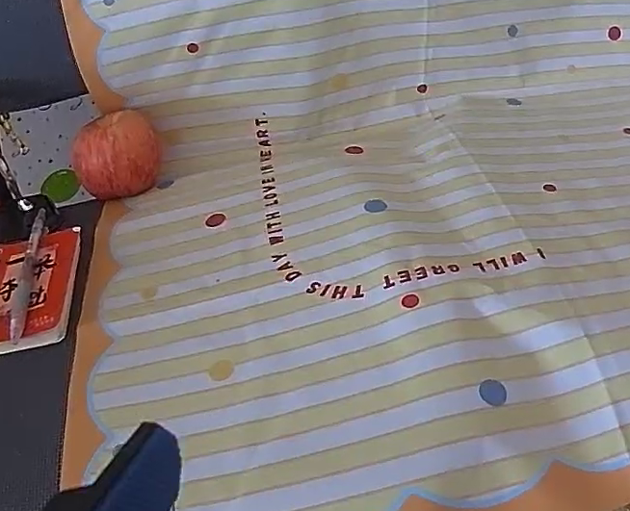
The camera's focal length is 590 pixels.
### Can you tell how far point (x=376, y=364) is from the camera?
303 mm

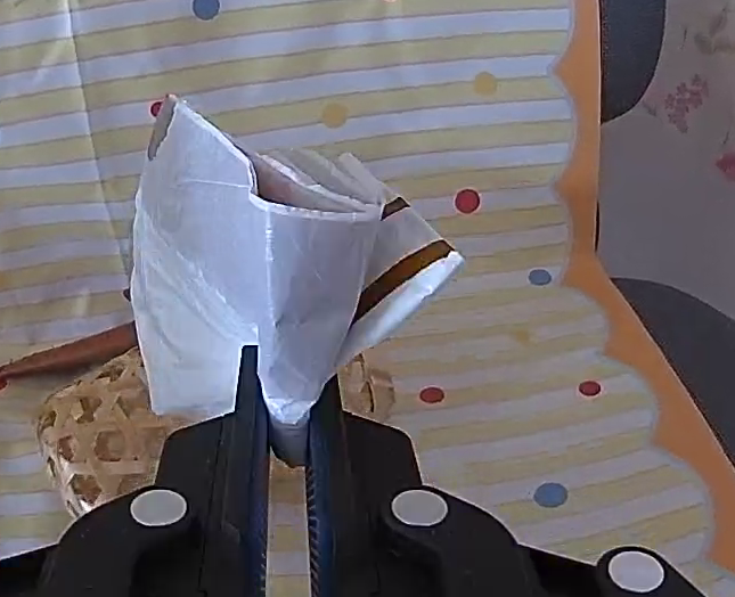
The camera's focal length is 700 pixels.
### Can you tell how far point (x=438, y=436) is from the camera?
335 mm

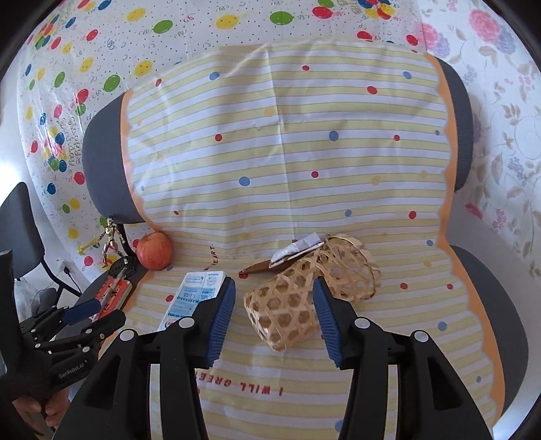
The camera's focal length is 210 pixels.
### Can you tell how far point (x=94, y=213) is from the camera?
473 mm

